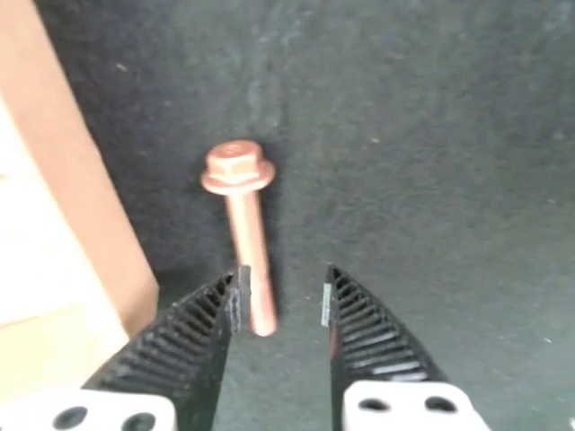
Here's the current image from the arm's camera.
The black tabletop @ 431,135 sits 14.0 centimeters from the camera.
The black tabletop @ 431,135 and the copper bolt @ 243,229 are 7.2 centimeters apart.
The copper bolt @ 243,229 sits 13.5 centimeters from the camera.
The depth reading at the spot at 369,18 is 12.0 centimeters.
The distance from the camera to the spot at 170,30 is 11.5 centimeters.
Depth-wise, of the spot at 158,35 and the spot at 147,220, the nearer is the spot at 158,35.
